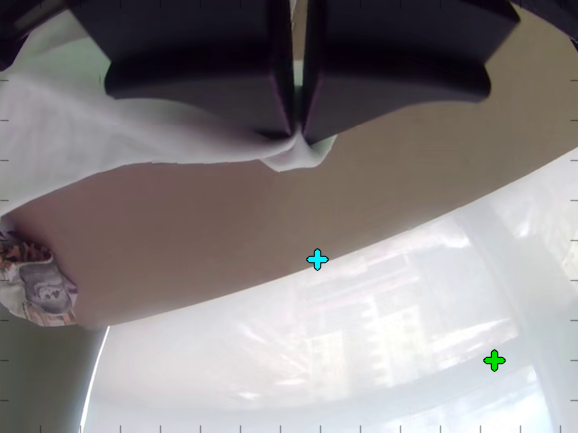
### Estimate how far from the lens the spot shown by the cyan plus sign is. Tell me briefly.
About 37.0 cm from the camera.

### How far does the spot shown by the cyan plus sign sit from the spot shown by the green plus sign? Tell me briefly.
Estimated: 35.4 cm.

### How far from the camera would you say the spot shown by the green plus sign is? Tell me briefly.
Its depth is about 31.7 cm.

